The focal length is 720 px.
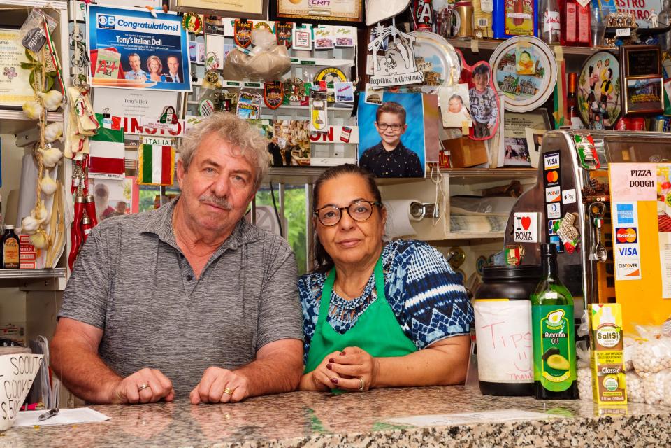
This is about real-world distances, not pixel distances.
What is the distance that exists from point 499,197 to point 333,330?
5.73 feet

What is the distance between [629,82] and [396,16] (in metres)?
1.13

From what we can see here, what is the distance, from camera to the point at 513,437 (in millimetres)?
1244

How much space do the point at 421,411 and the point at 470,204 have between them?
7.67 ft

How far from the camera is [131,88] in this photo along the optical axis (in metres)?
2.95

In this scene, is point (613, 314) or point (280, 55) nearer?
point (613, 314)

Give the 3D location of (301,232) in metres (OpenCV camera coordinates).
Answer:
(-0.17, 0.04, 3.71)

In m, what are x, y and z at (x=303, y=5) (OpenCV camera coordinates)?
(-0.14, -0.97, 3.23)

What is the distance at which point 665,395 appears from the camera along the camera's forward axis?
1399 millimetres

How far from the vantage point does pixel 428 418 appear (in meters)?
1.29

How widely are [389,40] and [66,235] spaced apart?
1639 millimetres

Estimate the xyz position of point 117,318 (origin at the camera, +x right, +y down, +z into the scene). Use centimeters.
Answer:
(-61, 26, 203)

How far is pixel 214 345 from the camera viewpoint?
6.71 feet

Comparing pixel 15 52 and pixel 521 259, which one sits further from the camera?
pixel 15 52

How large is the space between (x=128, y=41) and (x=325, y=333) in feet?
5.20

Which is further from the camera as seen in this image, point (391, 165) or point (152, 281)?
point (391, 165)

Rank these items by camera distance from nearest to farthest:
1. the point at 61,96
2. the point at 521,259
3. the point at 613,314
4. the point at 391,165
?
the point at 613,314 < the point at 521,259 < the point at 61,96 < the point at 391,165

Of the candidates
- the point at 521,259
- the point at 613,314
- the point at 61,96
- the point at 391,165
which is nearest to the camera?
the point at 613,314

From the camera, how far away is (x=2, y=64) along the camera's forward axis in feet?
9.12

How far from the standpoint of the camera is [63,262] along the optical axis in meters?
2.78

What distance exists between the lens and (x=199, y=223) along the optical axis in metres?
2.11

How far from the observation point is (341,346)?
6.74 ft

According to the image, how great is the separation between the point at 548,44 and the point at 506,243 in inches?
77.5
